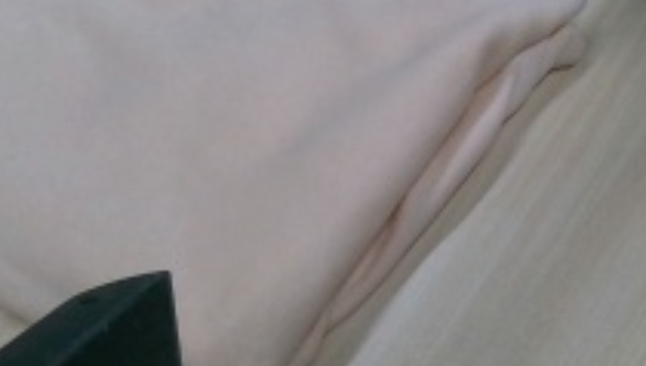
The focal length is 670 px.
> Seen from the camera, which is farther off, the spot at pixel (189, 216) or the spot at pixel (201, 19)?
The spot at pixel (201, 19)
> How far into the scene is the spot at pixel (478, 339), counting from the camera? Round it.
16 cm
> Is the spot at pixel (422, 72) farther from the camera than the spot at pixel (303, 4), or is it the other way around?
The spot at pixel (303, 4)
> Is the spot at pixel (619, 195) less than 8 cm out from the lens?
No
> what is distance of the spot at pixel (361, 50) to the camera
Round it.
23 cm
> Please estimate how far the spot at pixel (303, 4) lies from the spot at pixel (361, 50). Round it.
4 cm
